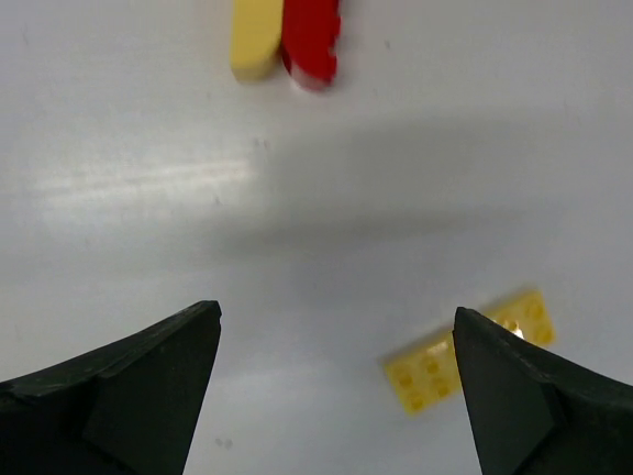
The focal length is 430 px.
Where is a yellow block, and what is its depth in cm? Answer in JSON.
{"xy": [257, 25], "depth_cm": 17.0}
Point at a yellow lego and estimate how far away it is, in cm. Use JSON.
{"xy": [423, 373], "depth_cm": 23.6}
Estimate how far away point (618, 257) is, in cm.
24.9
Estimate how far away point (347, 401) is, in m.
0.242
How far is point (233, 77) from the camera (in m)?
0.200
